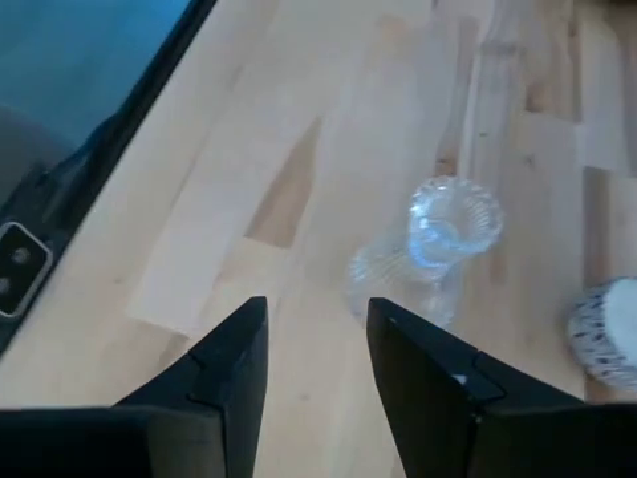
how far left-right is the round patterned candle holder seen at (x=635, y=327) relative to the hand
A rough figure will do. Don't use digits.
Seventeen centimetres to the right
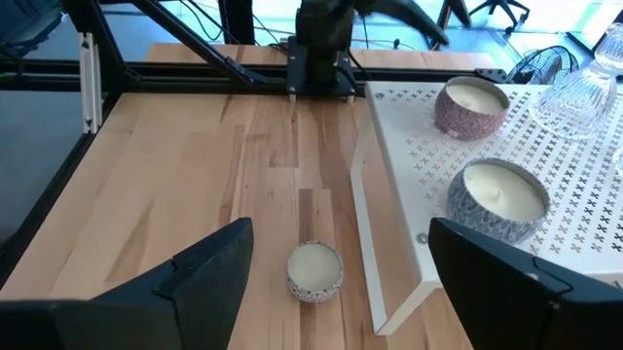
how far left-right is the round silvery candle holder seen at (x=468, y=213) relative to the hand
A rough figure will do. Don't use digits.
Nine centimetres to the right
